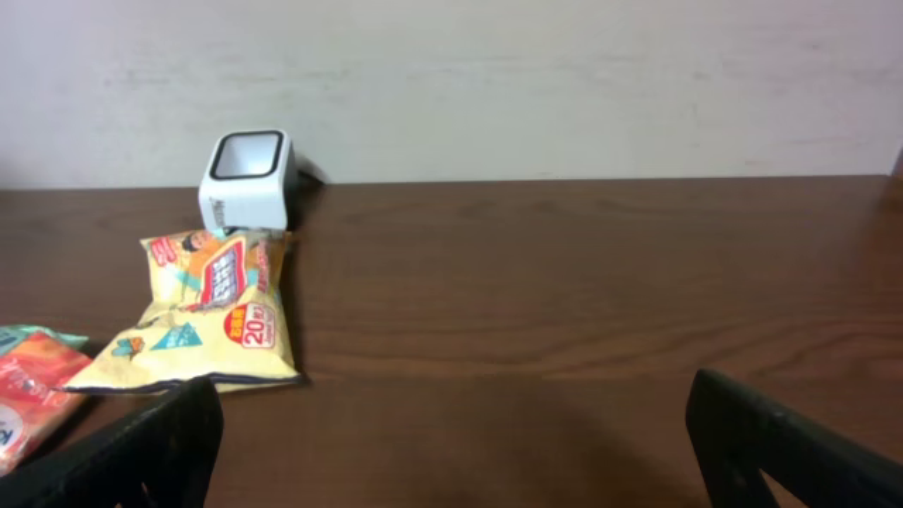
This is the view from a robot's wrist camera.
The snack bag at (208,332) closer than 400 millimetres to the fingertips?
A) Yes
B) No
A
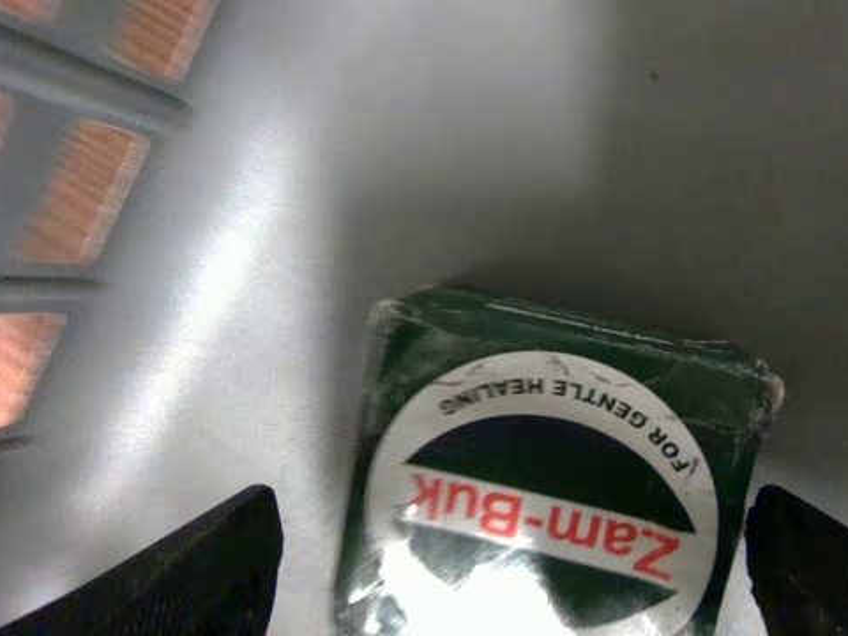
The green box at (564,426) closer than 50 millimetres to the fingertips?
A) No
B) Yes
B
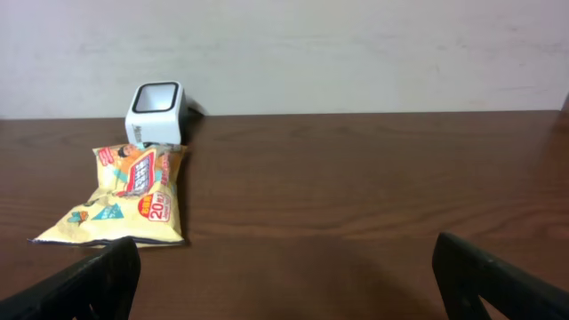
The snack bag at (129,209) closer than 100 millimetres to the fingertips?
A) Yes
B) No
B
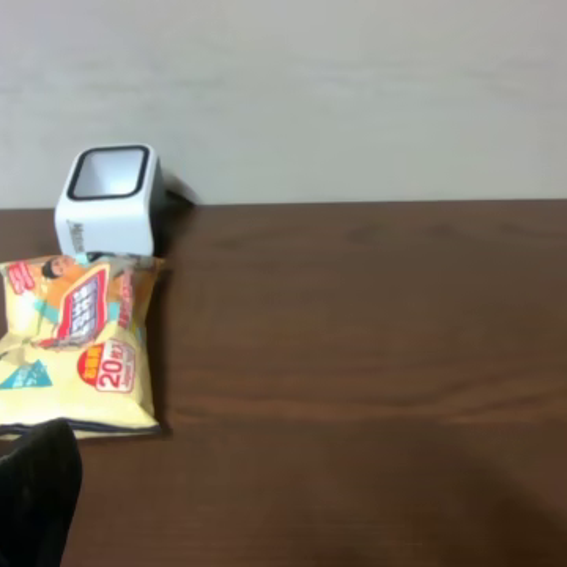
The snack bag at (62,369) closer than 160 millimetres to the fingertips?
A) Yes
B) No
B
